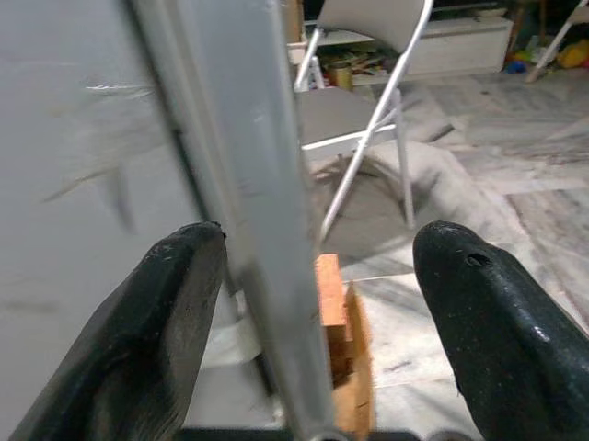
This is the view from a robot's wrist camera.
[request] What's the distance to point x=352, y=367 from the camera position?
[reply] 33.4 in
[request] What's the distance to point x=360, y=270 from the camera position?
[reply] 42.0 in
[request] What's the distance to point x=497, y=262 from the camera position?
[reply] 2.8 in
[request] What's the distance to point x=352, y=20 from the camera position?
[reply] 38.8 in
[request] What's the distance to point x=431, y=401 from the camera position?
[reply] 32.2 in
[request] What's the distance to point x=149, y=287 from the camera position?
[reply] 2.6 in
[request] Calculate the distance from point x=497, y=262 to point x=352, y=367.
[reply] 33.3 in
